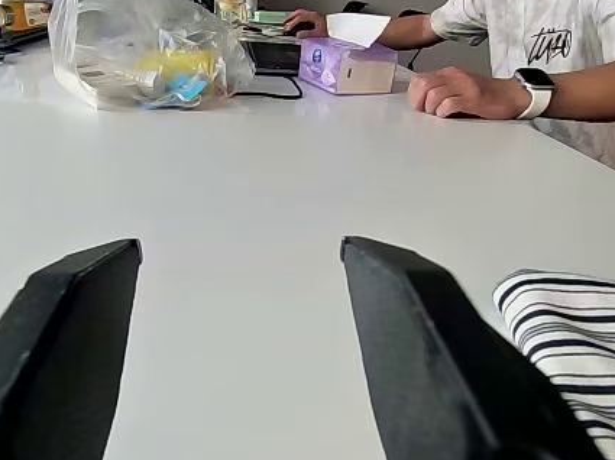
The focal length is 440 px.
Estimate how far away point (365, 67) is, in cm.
63.7
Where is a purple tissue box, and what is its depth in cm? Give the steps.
Pixel: (340, 67)
Edges: (301, 62), (394, 73)
Size in pixels = sqrt((394 - 301)^2 + (73 - 62)^2) = 94 px
True size ≈ 14.6 cm
Distance = focal length * true size / size in pixels = 440 * 14.6 / 94 = 68.3 cm
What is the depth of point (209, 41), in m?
0.573
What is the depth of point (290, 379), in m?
0.177
